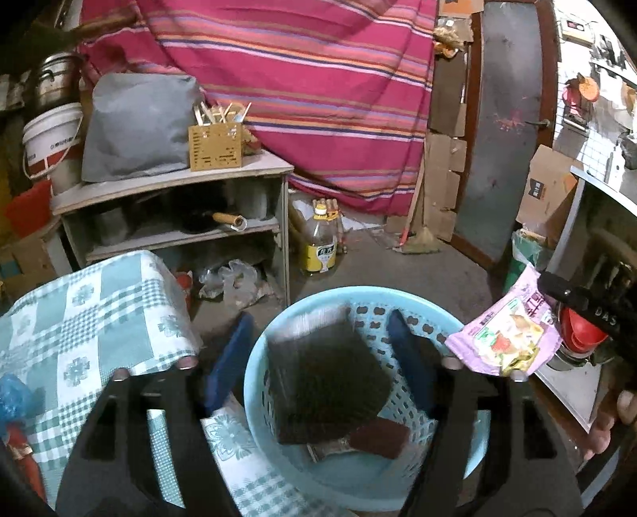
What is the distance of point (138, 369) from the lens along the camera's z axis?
18.1cm

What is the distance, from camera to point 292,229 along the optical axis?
1.103 metres

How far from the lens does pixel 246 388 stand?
16.8 centimetres

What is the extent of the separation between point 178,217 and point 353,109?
2.911ft

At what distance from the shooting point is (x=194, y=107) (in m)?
0.564

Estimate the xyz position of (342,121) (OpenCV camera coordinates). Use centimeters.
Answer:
(11.0, -60.5, 101.7)

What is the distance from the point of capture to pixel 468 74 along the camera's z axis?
99.0cm

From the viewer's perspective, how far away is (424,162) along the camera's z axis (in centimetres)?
137.1

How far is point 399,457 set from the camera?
0.253 m

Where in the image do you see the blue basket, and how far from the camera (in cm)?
(259,382), 18.2 cm

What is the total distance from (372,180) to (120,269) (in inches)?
48.20

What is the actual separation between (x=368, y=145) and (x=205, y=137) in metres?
0.834

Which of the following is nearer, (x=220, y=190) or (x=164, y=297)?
(x=164, y=297)

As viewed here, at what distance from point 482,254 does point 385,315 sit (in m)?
1.374

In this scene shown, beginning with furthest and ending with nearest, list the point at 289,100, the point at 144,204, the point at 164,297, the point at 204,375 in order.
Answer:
the point at 289,100 → the point at 144,204 → the point at 164,297 → the point at 204,375

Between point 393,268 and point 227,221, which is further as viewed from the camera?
point 393,268

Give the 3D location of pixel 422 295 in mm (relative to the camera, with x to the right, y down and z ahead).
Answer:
(493, 200, 1085)

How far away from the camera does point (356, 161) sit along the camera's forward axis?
1.164m
